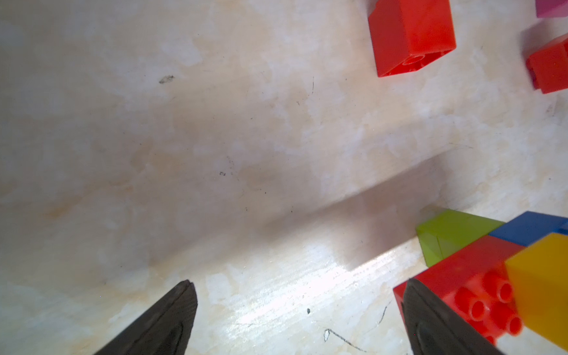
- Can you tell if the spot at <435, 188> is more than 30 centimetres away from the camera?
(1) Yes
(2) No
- 2
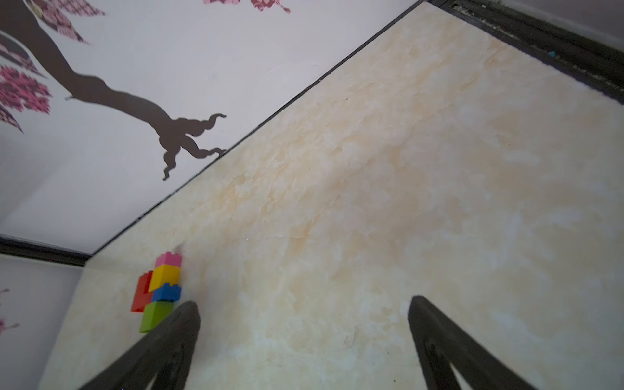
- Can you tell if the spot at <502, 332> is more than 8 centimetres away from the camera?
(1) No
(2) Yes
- 2
